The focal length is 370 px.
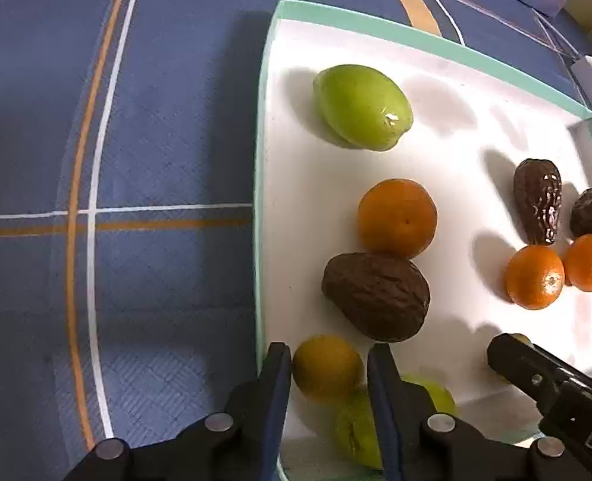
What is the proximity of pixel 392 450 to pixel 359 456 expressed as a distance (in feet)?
0.17

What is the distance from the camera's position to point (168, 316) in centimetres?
13.9

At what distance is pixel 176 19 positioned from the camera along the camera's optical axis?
0.593ft

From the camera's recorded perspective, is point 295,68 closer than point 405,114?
No

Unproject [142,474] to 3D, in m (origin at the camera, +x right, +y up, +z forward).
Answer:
(-0.034, -0.049, 0.061)

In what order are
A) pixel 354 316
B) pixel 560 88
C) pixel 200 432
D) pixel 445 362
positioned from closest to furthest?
pixel 200 432 < pixel 354 316 < pixel 445 362 < pixel 560 88

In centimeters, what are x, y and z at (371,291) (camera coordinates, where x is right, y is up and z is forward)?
(2.8, -1.9, 13.2)

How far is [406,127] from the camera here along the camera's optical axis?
161 millimetres

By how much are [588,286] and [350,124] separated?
0.18m

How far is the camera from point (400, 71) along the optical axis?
20.6 centimetres

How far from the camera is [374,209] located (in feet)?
0.48

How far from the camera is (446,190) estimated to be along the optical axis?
187 millimetres

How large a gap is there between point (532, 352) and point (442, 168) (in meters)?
0.11

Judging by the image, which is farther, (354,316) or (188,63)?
(188,63)

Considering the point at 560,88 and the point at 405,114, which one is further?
the point at 560,88

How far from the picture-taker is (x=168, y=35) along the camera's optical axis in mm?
176

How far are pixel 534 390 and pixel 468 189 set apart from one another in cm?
11.7

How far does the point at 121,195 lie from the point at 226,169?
1.94 inches

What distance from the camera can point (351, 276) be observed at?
137mm

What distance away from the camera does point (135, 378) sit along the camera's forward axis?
128 mm

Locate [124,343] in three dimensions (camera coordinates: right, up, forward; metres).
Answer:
(-0.069, -0.040, 0.131)

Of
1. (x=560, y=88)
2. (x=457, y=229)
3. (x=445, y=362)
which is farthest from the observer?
(x=560, y=88)

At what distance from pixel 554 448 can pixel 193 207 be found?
153 mm
